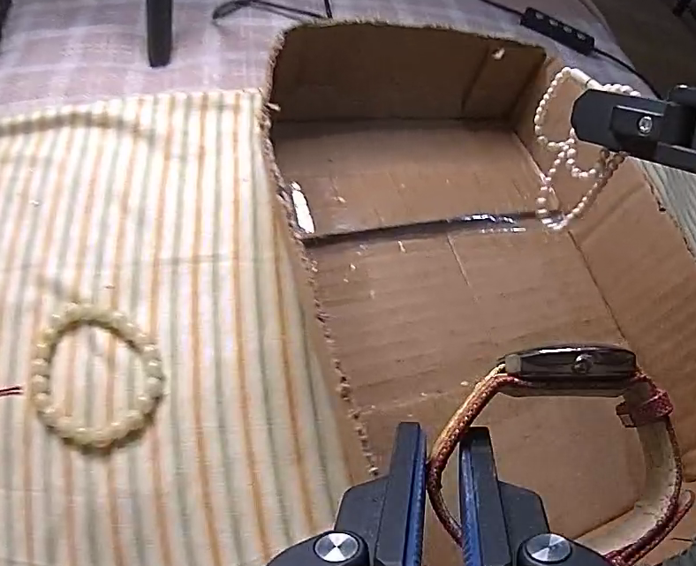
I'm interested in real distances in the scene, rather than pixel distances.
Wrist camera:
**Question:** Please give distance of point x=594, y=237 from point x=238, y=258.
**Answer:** ~185mm

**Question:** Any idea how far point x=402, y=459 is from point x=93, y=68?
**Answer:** ~309mm

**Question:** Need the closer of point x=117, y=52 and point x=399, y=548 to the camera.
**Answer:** point x=399, y=548

